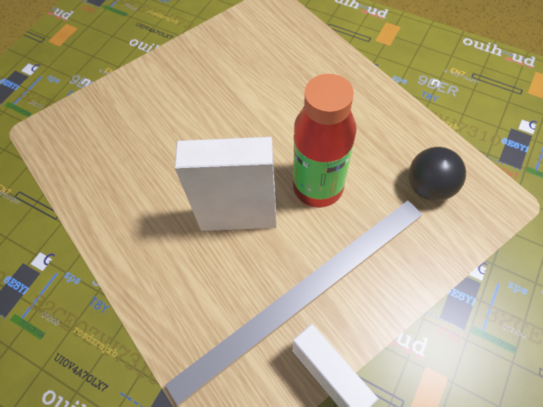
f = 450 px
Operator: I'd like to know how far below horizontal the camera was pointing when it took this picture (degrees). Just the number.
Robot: 63
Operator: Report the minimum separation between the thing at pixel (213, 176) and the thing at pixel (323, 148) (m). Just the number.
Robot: 0.019
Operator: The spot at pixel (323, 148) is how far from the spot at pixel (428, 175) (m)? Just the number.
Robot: 0.095
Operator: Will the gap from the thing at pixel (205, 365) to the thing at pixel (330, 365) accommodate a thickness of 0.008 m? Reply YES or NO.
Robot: YES.
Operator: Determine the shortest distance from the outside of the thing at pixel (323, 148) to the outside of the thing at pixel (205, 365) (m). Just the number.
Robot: 0.037
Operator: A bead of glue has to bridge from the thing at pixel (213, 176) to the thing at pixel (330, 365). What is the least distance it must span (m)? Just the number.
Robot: 0.088
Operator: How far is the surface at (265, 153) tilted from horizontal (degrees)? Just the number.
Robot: 0
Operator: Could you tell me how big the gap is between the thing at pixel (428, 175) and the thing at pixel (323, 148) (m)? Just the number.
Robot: 0.049
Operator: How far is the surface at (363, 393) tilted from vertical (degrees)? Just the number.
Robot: 90
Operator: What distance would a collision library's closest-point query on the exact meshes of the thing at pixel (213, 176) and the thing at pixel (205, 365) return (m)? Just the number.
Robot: 0.048
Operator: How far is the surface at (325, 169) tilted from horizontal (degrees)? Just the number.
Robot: 90
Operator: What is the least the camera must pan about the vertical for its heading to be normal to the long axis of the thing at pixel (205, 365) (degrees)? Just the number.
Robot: 37
